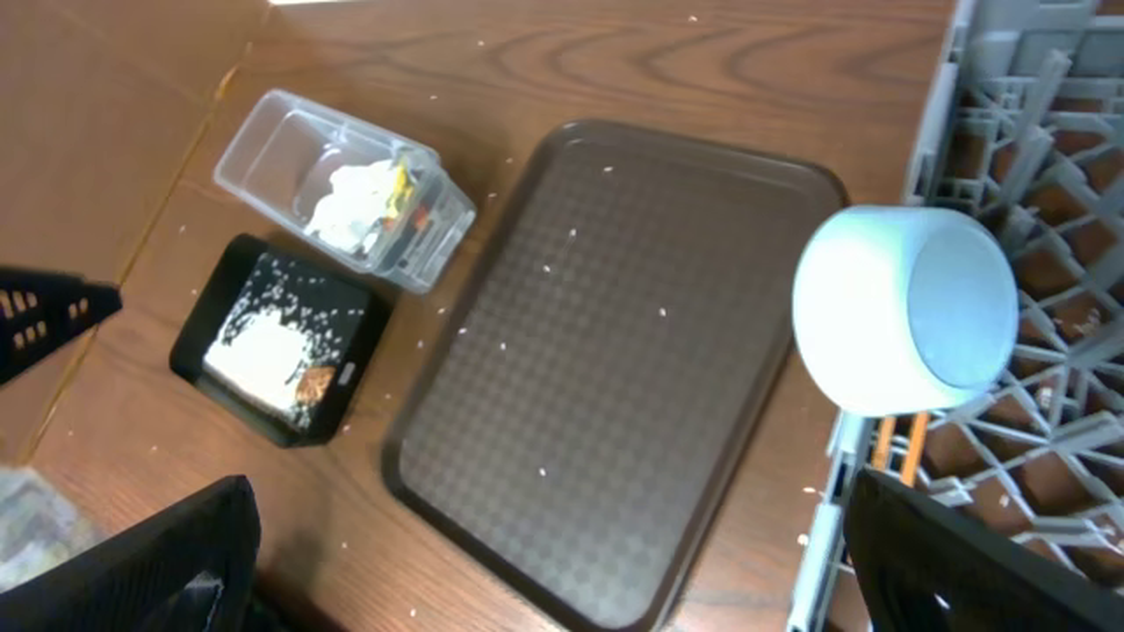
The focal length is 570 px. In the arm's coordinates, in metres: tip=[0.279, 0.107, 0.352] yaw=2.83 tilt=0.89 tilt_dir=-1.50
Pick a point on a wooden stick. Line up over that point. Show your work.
Wooden stick: pixel (919, 429)
Spot straight below the gripper: (770, 537)
Error right in the picture ≈ 0.101 m
Error up in the picture ≈ 0.064 m
Picture right, in the arm's axes = (cos(yaw), sin(yaw)) = (cos(2.83), sin(2.83)) = (-0.952, 0.307)
Picture up, in the arm's axes = (-sin(yaw), cos(yaw)) = (-0.307, -0.952)
Move = error right · picture right + error up · picture up = 0.101 · (-0.952, 0.307) + 0.064 · (-0.307, -0.952) = (-0.116, -0.030) m
Target = tip + move = (0.279, 0.107) + (-0.116, -0.030) = (0.163, 0.077) m
Length of the move = √((-0.116)² + (-0.030)²) = 0.120 m
Lined up before moving (within 0.02 m)? 0.120 ≥ 0.02, so no
